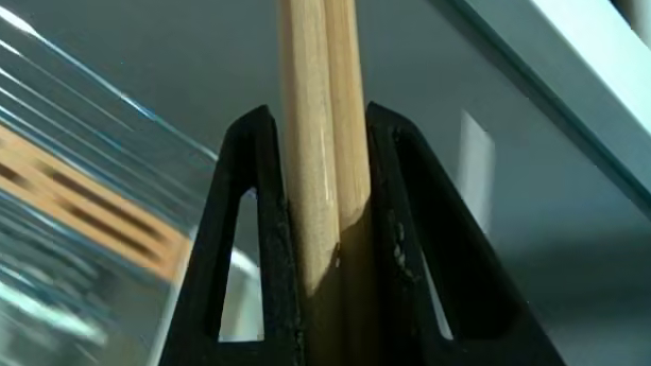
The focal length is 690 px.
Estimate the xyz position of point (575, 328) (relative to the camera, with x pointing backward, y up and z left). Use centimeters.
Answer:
(-84.7, -17.4, -29.4)

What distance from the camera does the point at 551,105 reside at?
0.65m

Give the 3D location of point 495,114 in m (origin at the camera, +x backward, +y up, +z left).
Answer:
(-0.673, 0.066, -0.159)

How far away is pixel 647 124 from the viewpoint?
646 mm

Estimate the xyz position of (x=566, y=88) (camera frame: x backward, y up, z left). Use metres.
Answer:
(-0.615, 0.082, -0.206)

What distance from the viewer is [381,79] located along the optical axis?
0.64m

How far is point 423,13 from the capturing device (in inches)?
22.55

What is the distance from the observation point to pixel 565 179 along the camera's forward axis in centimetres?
75.4

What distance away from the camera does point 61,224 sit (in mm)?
494

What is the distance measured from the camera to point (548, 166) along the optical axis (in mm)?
734

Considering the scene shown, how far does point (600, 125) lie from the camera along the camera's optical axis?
0.65m

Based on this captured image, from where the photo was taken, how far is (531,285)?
87.3cm
